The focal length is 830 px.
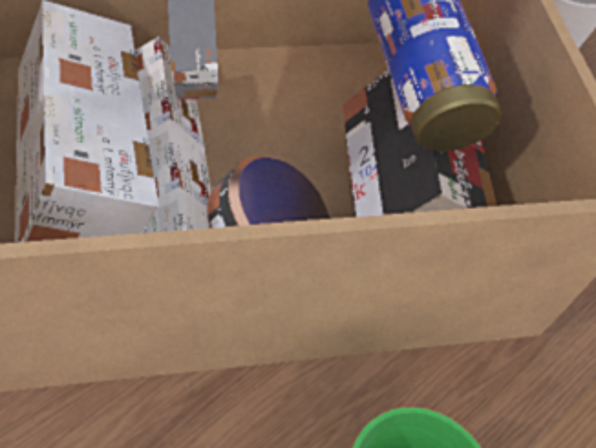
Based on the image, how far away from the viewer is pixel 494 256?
1.628ft

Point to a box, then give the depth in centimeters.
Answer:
[81, 132], 49.5 centimeters

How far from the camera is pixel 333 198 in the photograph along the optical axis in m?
0.653

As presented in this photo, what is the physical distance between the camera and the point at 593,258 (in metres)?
0.524

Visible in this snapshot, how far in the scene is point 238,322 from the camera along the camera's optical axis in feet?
1.668

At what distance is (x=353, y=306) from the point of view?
519 millimetres

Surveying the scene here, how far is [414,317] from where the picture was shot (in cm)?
55.1

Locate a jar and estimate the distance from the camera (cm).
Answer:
(434,57), 53.2 cm

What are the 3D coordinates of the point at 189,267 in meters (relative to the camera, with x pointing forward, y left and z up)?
(0.438, 0.058, -0.023)

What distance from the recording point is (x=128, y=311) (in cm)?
46.8

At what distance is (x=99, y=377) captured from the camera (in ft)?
1.775

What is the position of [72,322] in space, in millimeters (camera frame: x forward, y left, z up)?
(467, 128, -56)
